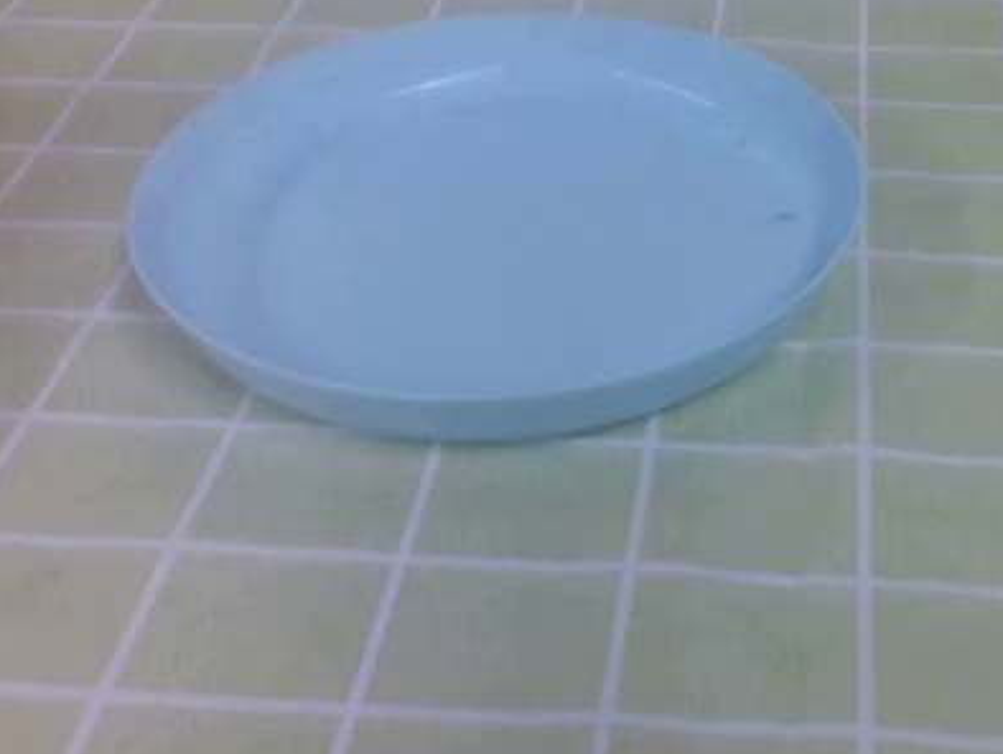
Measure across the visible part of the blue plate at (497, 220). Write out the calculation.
Physical span ≈ 18.9 cm
Opposite edges: (128, 246), (858, 212)
Span in pixels = √((858 − 128)² + (246 − 212)²) = 731 px
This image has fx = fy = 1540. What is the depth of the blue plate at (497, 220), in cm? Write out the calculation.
Depth = focal length × physical span / span in pixels = 1540 × 18.9 / 731 = 39.8 cm
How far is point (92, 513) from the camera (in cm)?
34.5
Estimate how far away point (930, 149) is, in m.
0.465
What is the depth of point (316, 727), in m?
0.298
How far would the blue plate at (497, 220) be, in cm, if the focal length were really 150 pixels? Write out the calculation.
Depth = focal length × physical span / span in pixels = 150 × 18.9 / 731 = 3.9 cm
